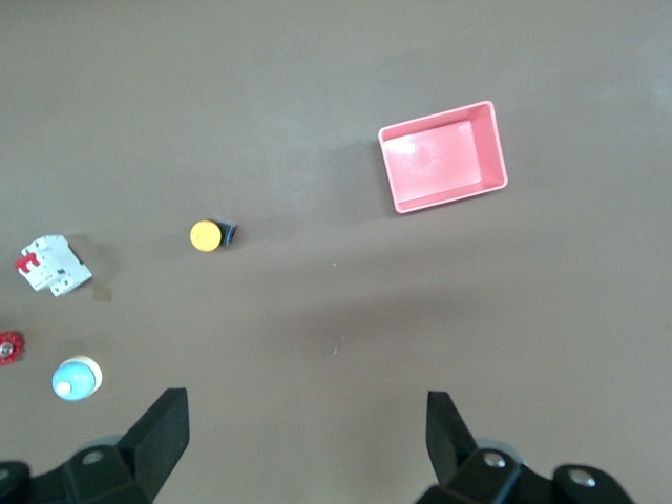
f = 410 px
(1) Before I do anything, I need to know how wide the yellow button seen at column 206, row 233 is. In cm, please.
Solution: 4.0 cm
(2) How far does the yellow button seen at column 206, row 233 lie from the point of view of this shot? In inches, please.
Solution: 19.3 in or so.
